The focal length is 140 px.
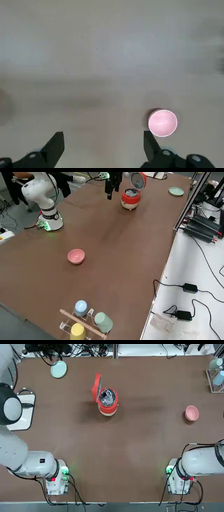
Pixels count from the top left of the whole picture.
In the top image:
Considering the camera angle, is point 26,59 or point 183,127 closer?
point 26,59

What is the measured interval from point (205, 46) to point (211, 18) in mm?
111

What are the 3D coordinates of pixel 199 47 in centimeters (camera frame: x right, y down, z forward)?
(36.8, -15.6, 56.5)

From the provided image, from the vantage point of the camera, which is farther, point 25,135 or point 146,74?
point 25,135

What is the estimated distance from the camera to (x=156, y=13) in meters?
0.545

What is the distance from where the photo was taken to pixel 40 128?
627mm

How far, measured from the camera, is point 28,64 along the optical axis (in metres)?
0.580

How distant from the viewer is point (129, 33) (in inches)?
21.98

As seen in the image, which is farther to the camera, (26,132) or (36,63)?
(26,132)

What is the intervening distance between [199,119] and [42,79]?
0.732 meters

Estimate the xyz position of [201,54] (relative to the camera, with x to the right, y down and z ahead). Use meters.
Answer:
(0.379, -0.127, 0.570)

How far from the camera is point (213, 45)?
563mm

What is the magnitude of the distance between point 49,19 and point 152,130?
64.5 cm

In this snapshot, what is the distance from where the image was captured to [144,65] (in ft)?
1.900

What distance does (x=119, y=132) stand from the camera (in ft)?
2.062

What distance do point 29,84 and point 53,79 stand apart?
10.8 cm

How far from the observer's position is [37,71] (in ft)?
1.919

